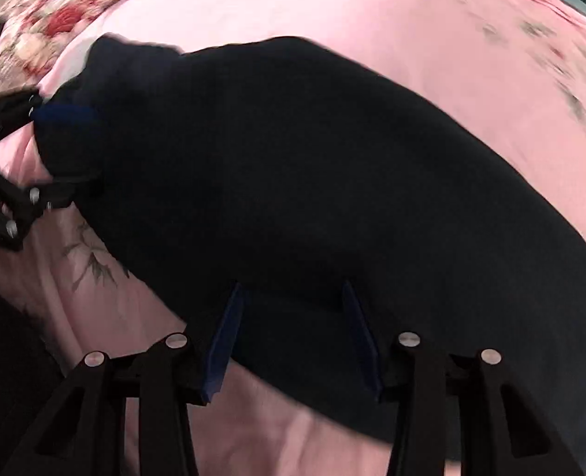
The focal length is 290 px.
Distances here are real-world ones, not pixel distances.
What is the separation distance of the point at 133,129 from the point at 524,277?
0.836ft

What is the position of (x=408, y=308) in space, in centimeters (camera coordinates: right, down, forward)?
(5.5, 3.5, 12.6)

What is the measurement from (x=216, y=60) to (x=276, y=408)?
20.8cm

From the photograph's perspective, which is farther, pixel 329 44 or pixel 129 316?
pixel 329 44

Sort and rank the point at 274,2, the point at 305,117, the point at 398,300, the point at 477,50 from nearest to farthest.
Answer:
the point at 398,300 → the point at 305,117 → the point at 477,50 → the point at 274,2

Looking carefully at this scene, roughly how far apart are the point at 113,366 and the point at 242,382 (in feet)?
0.27

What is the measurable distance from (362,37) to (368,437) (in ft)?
0.97

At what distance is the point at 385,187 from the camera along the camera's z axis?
138 millimetres

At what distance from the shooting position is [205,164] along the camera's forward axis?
0.14 meters

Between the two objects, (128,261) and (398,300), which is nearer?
(398,300)

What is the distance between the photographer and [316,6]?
0.23 meters

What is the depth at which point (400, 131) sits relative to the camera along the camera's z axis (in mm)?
142

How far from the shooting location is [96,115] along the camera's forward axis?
0.16 meters

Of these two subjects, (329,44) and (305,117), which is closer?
(305,117)

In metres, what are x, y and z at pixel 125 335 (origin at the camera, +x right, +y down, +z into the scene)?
(-0.104, 0.064, 0.150)

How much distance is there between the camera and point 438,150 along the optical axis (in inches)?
5.40

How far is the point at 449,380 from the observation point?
6.6cm

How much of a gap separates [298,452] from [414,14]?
0.37m

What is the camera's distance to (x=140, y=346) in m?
0.15

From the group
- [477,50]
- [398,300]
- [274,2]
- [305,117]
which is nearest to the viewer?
[398,300]

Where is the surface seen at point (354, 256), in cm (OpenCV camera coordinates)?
(2.9, 0.9, 13.1)

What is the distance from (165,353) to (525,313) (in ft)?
0.56

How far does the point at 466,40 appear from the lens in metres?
0.19
